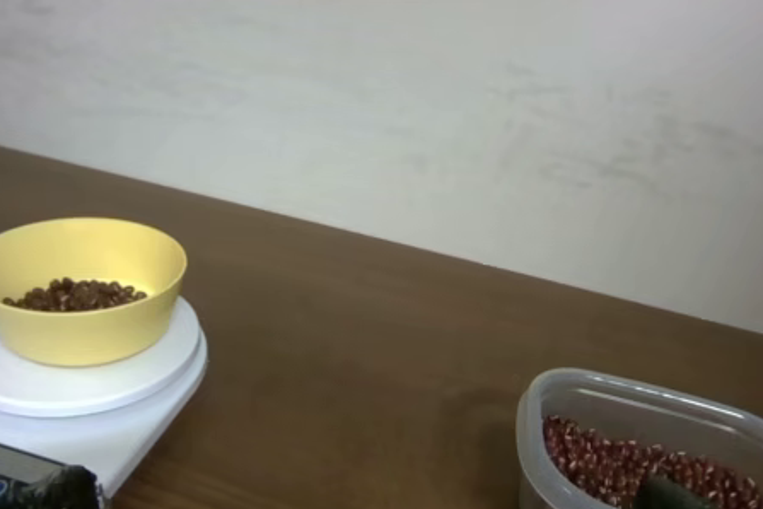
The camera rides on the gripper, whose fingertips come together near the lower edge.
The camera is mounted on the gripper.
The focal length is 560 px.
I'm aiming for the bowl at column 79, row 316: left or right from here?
It's left for the bowl at column 79, row 316.
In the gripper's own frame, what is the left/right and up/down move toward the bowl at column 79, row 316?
Move the gripper 15.2 cm left and 5.7 cm down.
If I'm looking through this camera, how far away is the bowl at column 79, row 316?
It's roughly 28.6 cm from the lens.
